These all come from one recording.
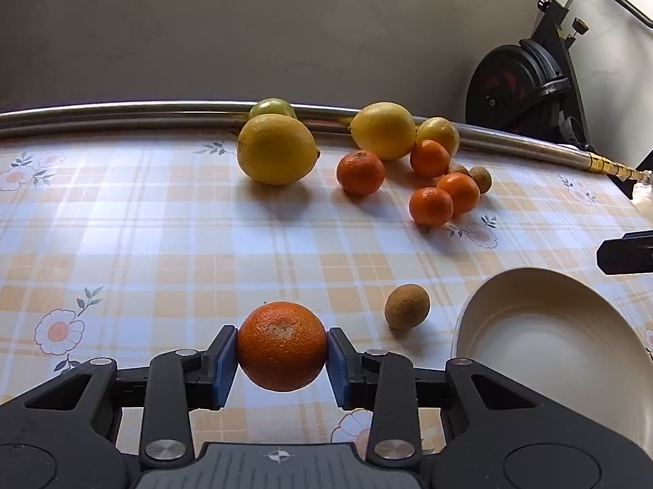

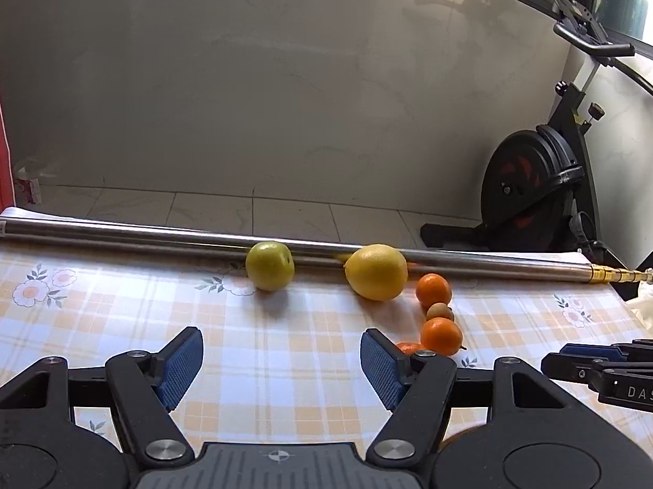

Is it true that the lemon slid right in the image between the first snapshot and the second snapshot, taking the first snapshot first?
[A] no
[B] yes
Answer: B
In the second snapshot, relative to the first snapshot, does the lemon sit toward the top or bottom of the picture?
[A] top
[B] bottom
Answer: B
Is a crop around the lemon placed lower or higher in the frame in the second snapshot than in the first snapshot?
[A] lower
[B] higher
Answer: A
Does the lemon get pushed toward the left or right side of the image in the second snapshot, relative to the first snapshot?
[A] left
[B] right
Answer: B
